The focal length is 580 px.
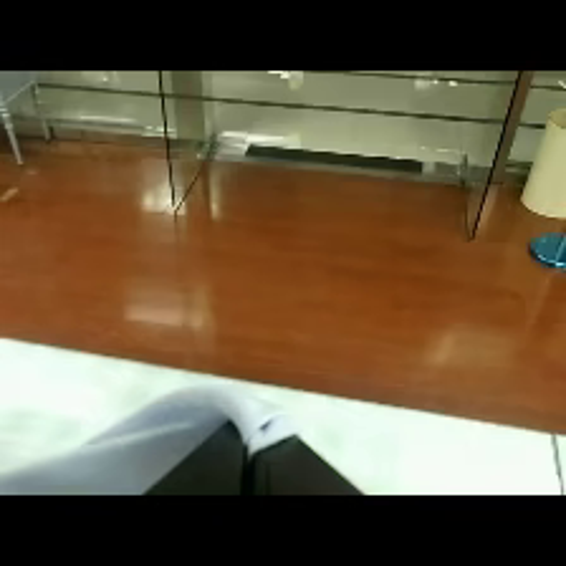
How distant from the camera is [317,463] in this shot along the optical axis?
0.150 meters

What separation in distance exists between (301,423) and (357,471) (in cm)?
10.8

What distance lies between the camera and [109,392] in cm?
90.5

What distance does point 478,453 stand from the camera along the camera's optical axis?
821mm

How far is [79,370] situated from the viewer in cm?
93.9

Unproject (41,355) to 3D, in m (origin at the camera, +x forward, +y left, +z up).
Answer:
(0.966, 0.340, -0.068)

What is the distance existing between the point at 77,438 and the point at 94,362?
0.481 feet

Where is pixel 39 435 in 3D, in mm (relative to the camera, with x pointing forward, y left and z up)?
(848, 302, -178)

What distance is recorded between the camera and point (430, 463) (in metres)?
0.809

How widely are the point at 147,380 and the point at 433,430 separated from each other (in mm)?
442

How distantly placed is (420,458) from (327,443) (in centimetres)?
13.1

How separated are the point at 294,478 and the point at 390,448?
2.389 feet

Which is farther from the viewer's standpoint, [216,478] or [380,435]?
[380,435]

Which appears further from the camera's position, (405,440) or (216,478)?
(405,440)

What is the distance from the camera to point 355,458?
2.666 ft

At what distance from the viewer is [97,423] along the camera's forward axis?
0.865 m

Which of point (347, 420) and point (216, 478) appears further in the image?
point (347, 420)

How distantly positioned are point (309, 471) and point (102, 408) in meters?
0.783

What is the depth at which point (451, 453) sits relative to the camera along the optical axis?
0.821 meters

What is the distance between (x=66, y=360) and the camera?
37.62 inches

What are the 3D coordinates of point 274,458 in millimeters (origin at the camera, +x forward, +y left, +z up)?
(154, -8, -39)
